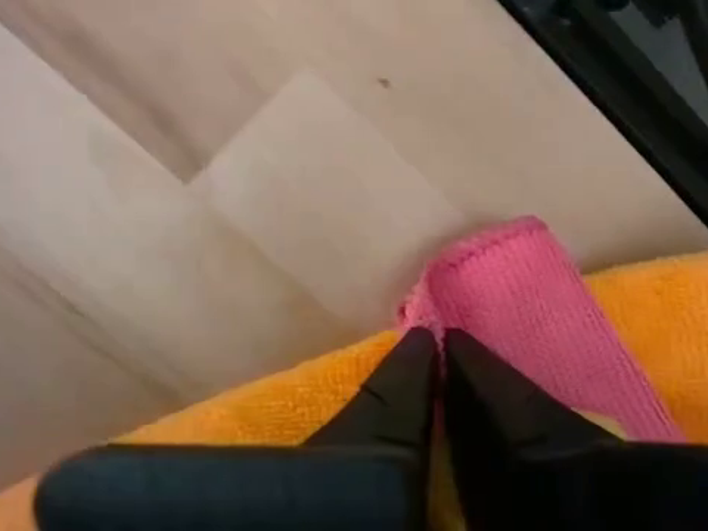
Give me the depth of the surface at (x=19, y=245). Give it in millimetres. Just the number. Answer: 112
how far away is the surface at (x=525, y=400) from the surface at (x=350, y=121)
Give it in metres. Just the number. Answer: 0.080
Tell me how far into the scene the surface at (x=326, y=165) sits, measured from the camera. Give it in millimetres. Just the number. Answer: 119
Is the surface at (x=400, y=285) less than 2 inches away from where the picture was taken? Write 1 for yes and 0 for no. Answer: 0
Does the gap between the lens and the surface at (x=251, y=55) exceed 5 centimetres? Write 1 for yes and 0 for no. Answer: 1
